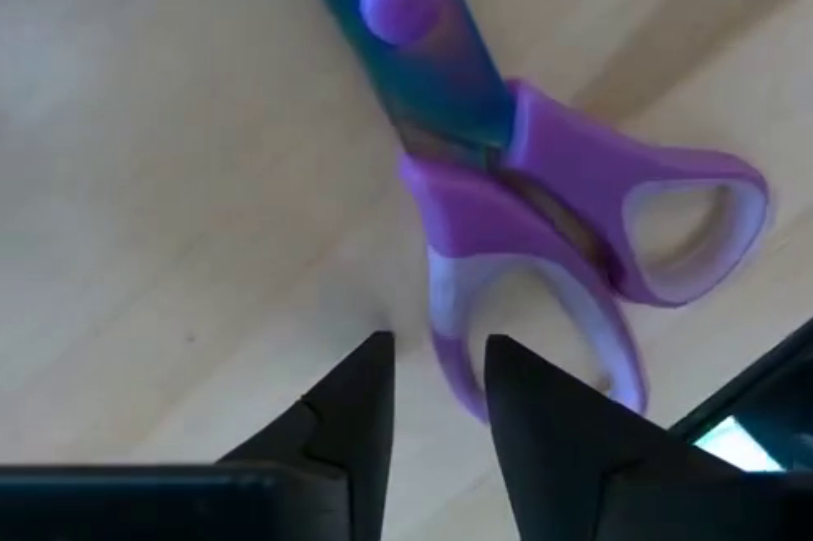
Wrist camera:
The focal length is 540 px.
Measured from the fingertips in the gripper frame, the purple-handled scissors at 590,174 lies 0.022 m right, 0.039 m up and 0.005 m back.
